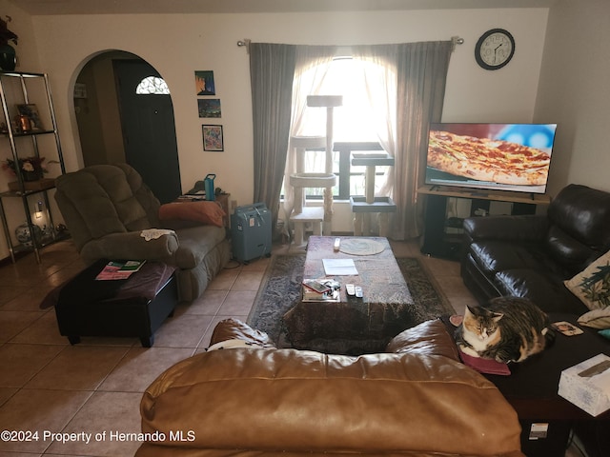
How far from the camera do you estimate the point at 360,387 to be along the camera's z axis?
0.80m

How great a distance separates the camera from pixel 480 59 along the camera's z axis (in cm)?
416

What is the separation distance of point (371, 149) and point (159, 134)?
115 inches

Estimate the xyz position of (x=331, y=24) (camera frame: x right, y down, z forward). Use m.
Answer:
(0.27, -2.09, 4.18)

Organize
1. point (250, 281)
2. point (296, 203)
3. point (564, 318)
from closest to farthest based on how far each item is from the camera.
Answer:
point (564, 318) → point (250, 281) → point (296, 203)

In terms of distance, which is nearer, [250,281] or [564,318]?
[564,318]

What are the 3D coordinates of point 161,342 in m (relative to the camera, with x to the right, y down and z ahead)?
(-0.98, 0.78, 2.79)

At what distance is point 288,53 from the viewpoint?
4.21 metres

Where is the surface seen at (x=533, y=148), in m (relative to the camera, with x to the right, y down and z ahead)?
(2.01, -0.71, 3.61)

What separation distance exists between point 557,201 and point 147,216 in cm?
346

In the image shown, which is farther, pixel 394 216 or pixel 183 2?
pixel 394 216

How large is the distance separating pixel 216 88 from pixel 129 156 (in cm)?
205

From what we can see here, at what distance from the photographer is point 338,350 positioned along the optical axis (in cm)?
248

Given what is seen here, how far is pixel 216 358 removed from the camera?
0.87 metres

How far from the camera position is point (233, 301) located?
336 cm

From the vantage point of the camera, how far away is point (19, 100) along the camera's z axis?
4340 millimetres

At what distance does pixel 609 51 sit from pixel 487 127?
1.02 meters

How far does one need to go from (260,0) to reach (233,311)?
2.85m

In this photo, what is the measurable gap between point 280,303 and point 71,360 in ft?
4.86

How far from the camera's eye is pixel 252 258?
13.6ft

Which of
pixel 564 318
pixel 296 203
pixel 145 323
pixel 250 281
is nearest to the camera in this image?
pixel 564 318

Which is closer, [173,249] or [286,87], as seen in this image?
[173,249]

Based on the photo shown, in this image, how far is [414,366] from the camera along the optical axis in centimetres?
86
